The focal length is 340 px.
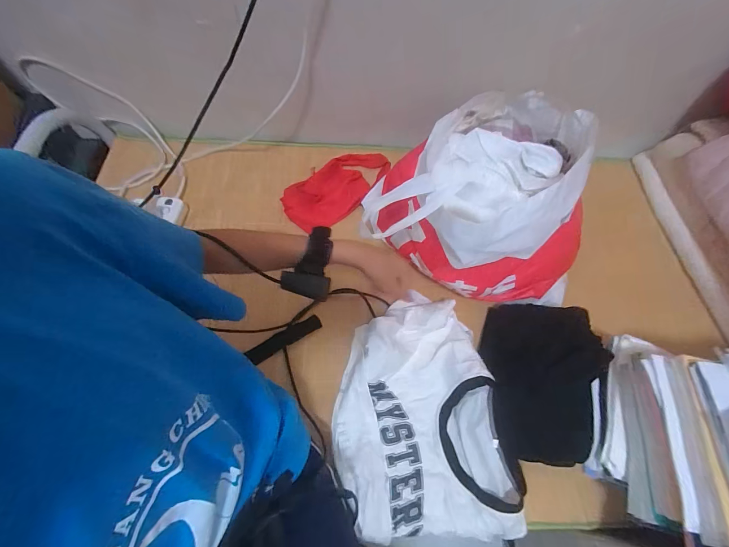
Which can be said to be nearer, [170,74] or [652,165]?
[170,74]

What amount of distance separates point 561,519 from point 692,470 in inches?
8.15

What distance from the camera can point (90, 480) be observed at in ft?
0.611

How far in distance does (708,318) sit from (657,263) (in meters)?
0.151

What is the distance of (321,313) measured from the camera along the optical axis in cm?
64.6

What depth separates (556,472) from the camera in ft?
1.818

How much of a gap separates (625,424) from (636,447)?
3.3 centimetres

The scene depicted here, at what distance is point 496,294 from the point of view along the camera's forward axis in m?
0.618

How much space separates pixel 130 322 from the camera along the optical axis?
0.731 feet

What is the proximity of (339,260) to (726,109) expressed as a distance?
87.1cm

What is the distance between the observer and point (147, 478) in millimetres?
219

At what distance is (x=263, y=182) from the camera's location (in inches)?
31.07

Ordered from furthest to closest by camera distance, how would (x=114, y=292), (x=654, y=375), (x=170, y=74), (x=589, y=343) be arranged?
(x=170, y=74)
(x=589, y=343)
(x=654, y=375)
(x=114, y=292)

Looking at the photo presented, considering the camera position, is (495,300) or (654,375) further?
(495,300)

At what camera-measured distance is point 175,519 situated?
0.257m

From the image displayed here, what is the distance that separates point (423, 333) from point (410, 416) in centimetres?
14.4

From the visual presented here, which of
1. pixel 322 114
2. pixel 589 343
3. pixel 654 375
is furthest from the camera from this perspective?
pixel 322 114

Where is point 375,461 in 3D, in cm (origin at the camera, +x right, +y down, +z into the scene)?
(1.7, 29.6, 53.0)

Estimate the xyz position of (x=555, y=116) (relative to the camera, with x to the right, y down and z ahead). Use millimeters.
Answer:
(365, -301, 641)

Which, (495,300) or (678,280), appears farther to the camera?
(678,280)

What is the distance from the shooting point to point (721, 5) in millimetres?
507

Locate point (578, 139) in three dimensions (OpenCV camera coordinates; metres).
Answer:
(0.430, -0.268, 0.673)

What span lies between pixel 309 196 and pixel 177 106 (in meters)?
0.342
